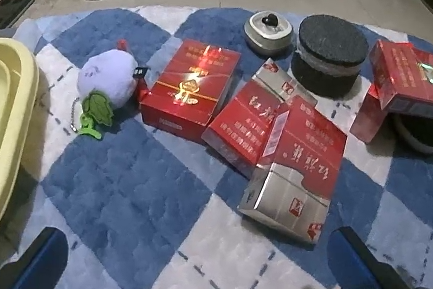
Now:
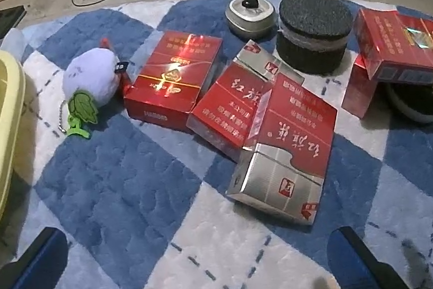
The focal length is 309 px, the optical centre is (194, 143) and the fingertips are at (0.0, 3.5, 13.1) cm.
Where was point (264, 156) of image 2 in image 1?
[278, 176]
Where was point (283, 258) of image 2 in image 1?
[286, 273]
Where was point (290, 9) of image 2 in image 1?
[309, 32]
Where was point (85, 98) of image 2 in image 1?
[101, 99]
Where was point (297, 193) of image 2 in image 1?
[305, 213]
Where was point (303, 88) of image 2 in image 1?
[316, 111]
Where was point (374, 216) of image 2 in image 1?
[372, 239]
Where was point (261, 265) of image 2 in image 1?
[264, 279]
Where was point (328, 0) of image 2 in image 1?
[346, 26]
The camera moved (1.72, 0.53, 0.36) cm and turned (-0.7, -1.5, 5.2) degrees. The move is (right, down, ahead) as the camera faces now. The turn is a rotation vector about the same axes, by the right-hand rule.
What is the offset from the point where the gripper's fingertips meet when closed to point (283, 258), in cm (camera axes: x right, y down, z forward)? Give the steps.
In image 1: (286, 273)
Lens distortion: too large to triangulate
Estimated depth ≈ 19.6 cm
Right of the camera ≈ 6.2 cm
Down from the camera ≈ 7.9 cm
Offset = (right, down, depth) - fingertips = (6.2, 7.9, 19.6) - (0.0, 3.5, 13.1) = (6.2, 4.4, 6.5) cm
Between the fingers? no
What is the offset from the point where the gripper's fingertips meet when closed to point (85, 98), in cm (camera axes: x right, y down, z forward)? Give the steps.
In image 1: (101, 99)
Lens distortion: too large to triangulate
Estimated depth ≈ 24.6 cm
Right of the camera ≈ -9.1 cm
Down from the camera ≈ -3.8 cm
Offset = (right, down, depth) - fingertips = (-9.1, -3.8, 24.6) - (0.0, 3.5, 13.1) = (-9.1, -7.3, 11.5) cm
Between the fingers? no
